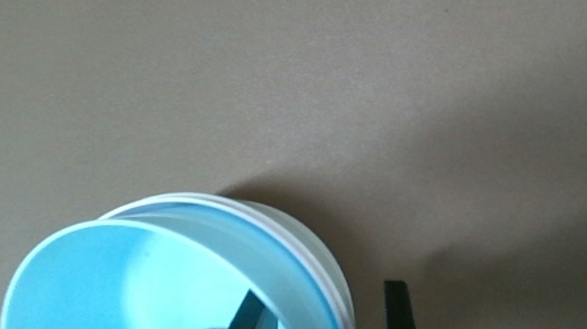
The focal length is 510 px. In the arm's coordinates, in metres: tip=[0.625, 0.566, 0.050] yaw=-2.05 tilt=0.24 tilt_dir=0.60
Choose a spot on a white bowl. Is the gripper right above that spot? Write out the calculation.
White bowl: at (286, 236)
Spot straight below the gripper: (331, 309)
Offset right in the image ≈ -0.019 m
Offset up in the image ≈ 0.021 m
Image right, in the arm's axes = (cos(yaw), sin(yaw)) = (cos(-2.05), sin(-2.05)) = (-0.461, -0.887)
Image up, in the arm's axes = (-sin(yaw), cos(yaw)) = (0.887, -0.461)
Move = offset right × image right + offset up × image up = -0.019 × (-0.461, -0.887) + 0.021 × (0.887, -0.461) = (0.027, 0.007) m
Target = tip + move = (0.625, 0.566) + (0.027, 0.007) = (0.652, 0.573) m
Length of the move = √(0.027² + 0.007²) = 0.028 m
Lined up (within 0.02 m)? 0.028 ≥ 0.02, so no
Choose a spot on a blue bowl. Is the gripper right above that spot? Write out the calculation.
Blue bowl: at (125, 307)
Spot straight below the gripper: (331, 309)
Offset right in the image ≈ -0.090 m
Offset up in the image ≈ -0.012 m
Image right, in the arm's axes = (cos(yaw), sin(yaw)) = (cos(-2.05), sin(-2.05)) = (-0.461, -0.887)
Image up, in the arm's axes = (-sin(yaw), cos(yaw)) = (0.887, -0.461)
Move = offset right × image right + offset up × image up = -0.090 × (-0.461, -0.887) + (-0.012) × (0.887, -0.461) = (0.031, 0.085) m
Target = tip + move = (0.625, 0.566) + (0.031, 0.085) = (0.656, 0.651) m
Length of the move = √(0.031² + 0.085²) = 0.090 m
Lined up (within 0.02 m)? 0.090 ≥ 0.02, so no
